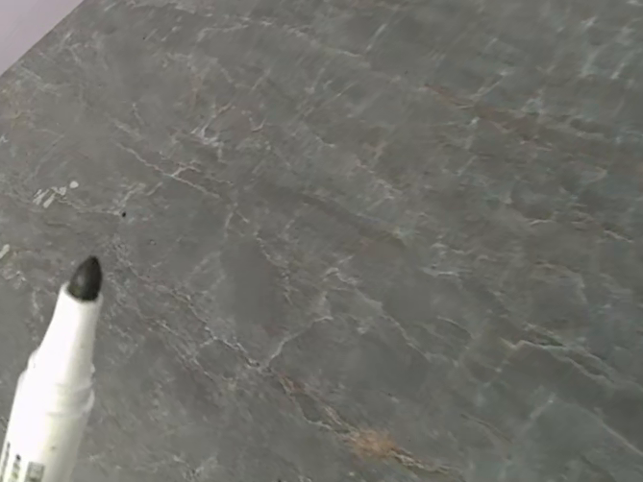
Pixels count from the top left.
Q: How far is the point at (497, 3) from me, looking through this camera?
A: ~415 mm
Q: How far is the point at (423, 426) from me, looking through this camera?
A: ~306 mm
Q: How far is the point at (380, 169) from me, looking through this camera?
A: ~376 mm
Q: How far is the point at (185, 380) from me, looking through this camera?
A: ~337 mm
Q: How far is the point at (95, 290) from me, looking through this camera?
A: ~99 mm
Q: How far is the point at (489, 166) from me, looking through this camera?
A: ~363 mm
